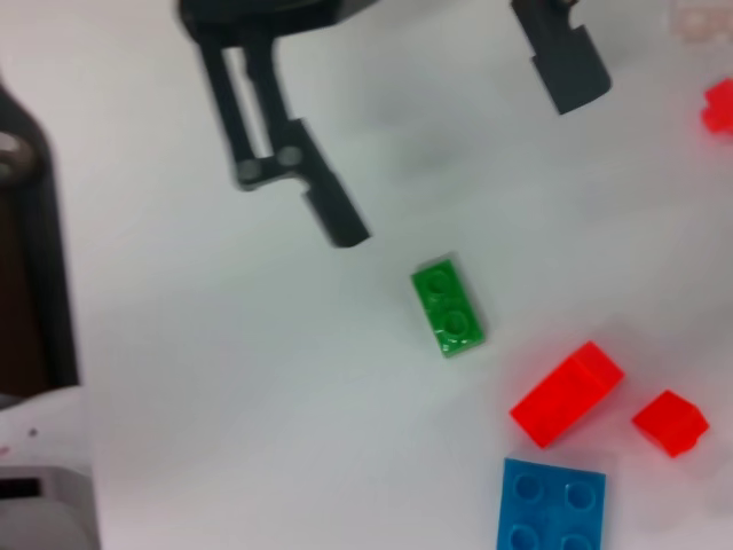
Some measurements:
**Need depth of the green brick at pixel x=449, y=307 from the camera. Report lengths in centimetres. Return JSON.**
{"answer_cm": 24.3}

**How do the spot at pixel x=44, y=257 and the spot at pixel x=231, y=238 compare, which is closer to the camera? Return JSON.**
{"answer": "spot at pixel x=231, y=238"}

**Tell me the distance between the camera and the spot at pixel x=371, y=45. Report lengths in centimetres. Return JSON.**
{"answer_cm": 28.7}

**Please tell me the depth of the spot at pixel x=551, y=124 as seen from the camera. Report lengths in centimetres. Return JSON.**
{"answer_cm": 26.3}

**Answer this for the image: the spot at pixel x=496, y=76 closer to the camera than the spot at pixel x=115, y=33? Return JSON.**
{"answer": true}

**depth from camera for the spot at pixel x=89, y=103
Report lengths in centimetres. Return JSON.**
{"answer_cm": 30.8}

